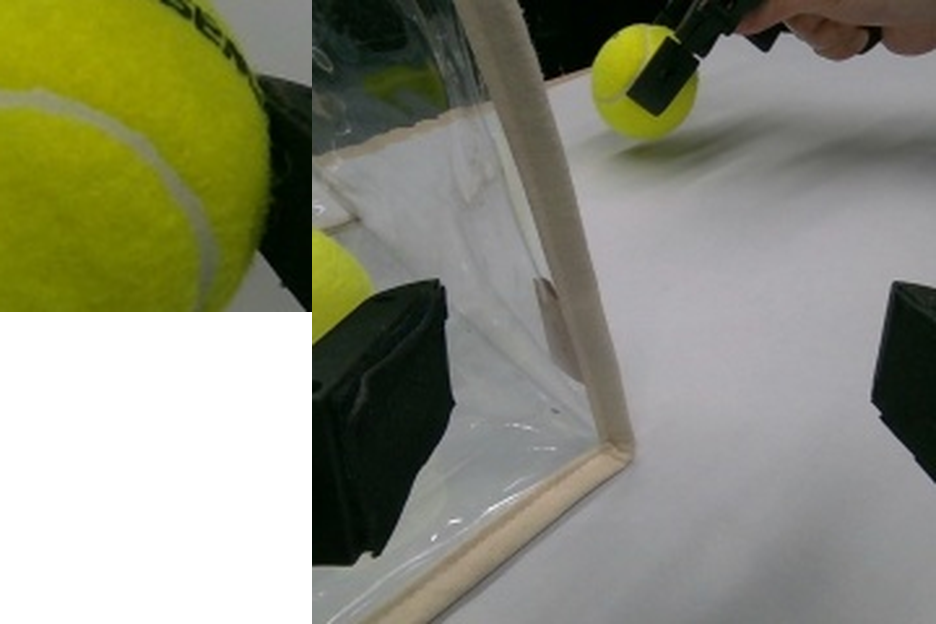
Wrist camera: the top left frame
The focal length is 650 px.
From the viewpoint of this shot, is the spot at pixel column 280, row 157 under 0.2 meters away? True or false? True.
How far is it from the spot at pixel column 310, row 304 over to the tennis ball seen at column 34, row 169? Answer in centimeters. 4.2 centimeters.
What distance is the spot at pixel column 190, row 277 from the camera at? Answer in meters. 0.080 meters.
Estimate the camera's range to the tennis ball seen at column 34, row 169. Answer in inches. 2.7 inches.
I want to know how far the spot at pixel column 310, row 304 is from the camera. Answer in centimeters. 9.2 centimeters.
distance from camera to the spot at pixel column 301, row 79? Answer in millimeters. 165 millimeters.
